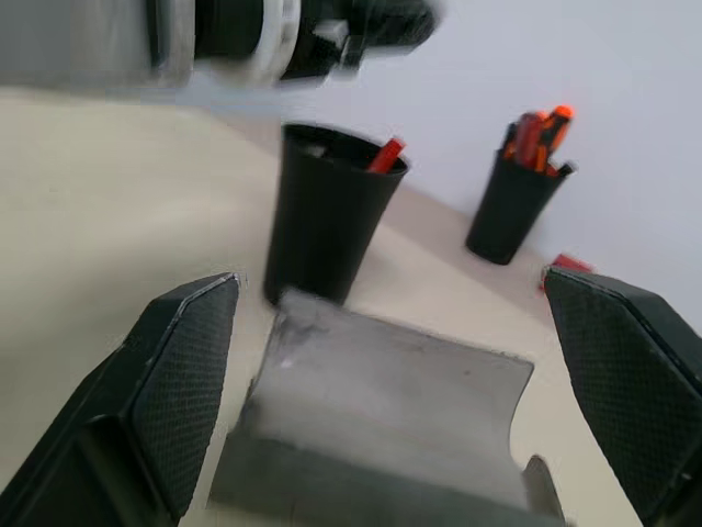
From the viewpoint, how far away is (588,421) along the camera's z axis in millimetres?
82

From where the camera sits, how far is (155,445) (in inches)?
2.41

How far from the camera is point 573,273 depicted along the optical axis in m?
0.092

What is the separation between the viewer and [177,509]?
0.219 ft

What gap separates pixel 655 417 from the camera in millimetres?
64

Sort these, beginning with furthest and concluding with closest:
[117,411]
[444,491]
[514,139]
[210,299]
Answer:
[514,139]
[444,491]
[210,299]
[117,411]

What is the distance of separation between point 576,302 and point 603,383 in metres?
0.017

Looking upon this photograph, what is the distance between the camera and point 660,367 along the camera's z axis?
63 mm

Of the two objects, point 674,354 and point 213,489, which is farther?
point 213,489

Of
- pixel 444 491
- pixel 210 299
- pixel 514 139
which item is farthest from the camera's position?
pixel 514 139

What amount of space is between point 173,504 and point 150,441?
0.044ft

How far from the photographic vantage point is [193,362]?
7.4 centimetres

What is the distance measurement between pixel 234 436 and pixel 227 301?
89mm

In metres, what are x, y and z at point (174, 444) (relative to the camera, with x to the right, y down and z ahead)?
(-0.026, 0.028, 0.067)

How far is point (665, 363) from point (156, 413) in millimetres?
74

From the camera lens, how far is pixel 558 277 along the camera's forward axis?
3.75 inches

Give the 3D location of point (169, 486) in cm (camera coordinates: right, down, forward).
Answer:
(-2.6, 3.4, 6.4)

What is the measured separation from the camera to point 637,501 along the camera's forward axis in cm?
6.7

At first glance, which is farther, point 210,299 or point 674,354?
point 210,299

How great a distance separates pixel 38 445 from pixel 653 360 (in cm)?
8.6

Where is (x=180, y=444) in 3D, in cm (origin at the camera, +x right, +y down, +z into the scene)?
(-2.6, 2.9, 6.8)

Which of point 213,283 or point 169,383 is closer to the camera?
point 169,383
